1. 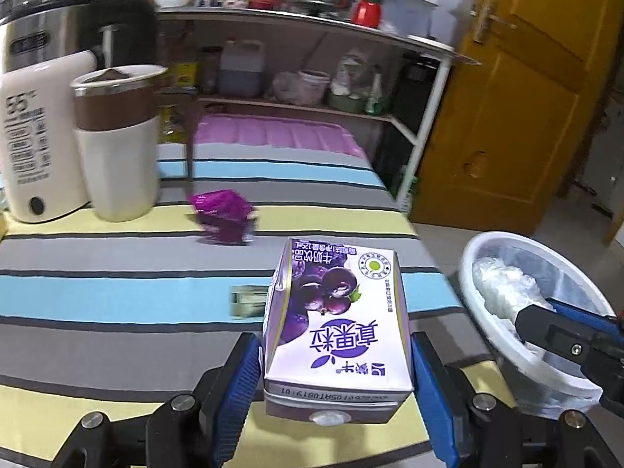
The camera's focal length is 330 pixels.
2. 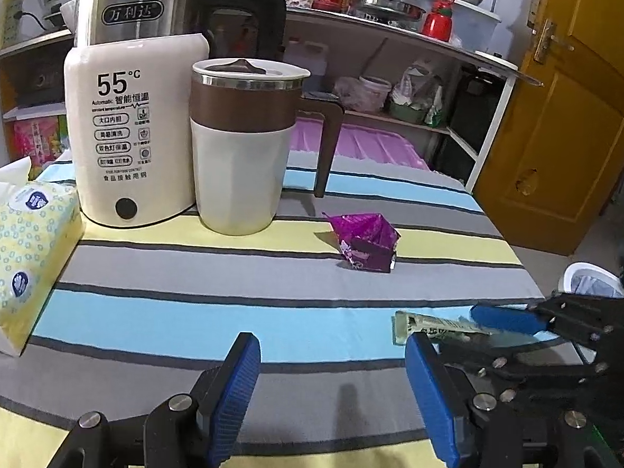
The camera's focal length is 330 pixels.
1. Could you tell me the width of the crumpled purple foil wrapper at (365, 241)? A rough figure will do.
0.05m
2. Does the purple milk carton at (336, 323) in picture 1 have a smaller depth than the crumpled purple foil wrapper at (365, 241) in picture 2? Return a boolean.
True
